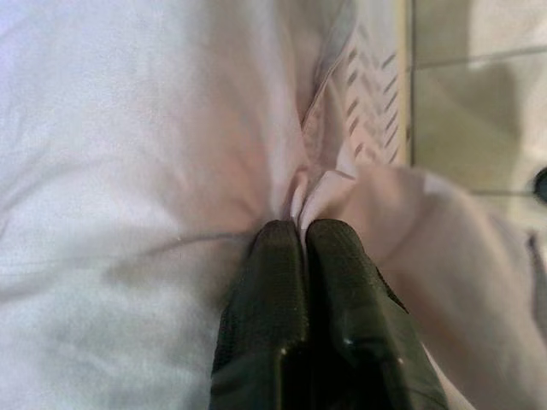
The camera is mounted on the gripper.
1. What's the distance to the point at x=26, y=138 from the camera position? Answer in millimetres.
93
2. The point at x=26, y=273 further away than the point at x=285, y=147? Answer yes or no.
no
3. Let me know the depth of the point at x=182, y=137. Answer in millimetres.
89
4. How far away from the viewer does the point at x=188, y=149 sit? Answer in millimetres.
89
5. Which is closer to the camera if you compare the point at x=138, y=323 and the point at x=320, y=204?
point at x=138, y=323
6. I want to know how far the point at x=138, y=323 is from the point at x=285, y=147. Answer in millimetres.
59
